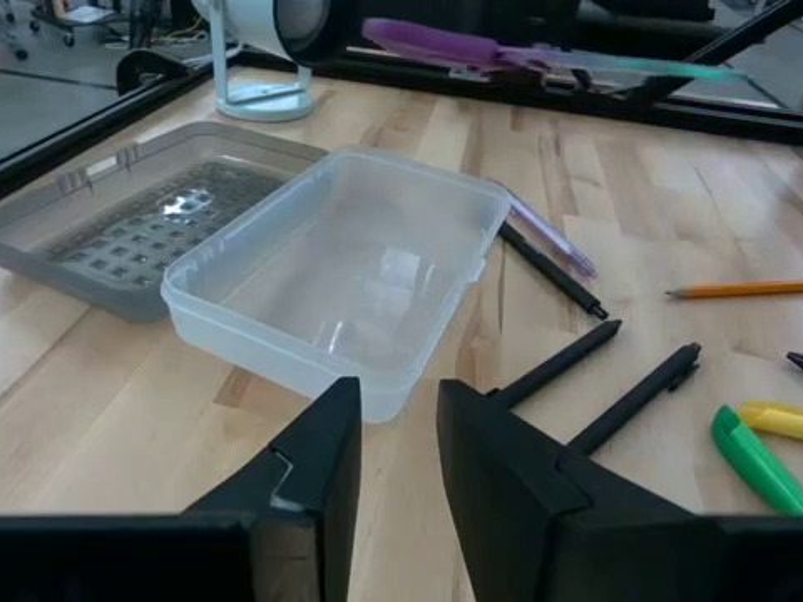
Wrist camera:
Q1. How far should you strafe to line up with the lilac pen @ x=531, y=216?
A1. That's 125 mm to the right.

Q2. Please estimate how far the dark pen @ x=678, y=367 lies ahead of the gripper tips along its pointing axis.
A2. About 163 mm, forward only.

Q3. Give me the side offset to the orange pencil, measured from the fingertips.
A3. Something like 282 mm to the right.

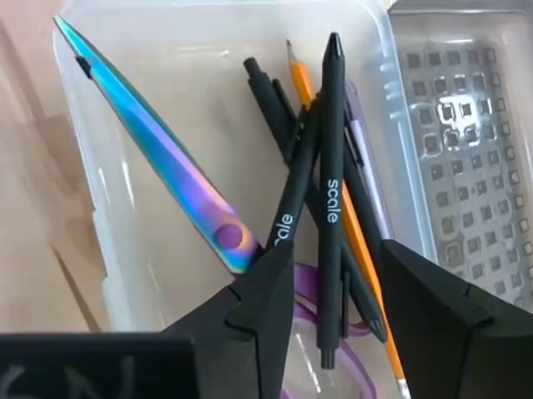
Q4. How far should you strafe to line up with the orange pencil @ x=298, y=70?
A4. That's 17 mm to the left.

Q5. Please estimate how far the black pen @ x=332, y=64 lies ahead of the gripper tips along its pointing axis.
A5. About 70 mm, forward only.

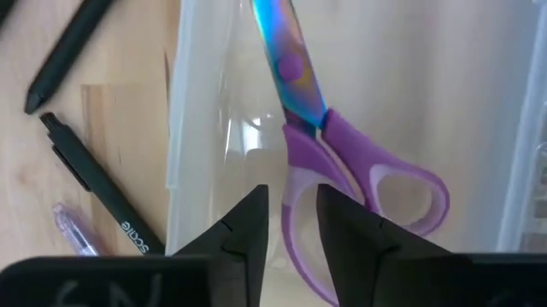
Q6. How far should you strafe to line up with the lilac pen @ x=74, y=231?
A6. That's 111 mm to the left.

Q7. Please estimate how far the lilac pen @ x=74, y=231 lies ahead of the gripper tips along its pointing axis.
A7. About 21 mm, forward only.

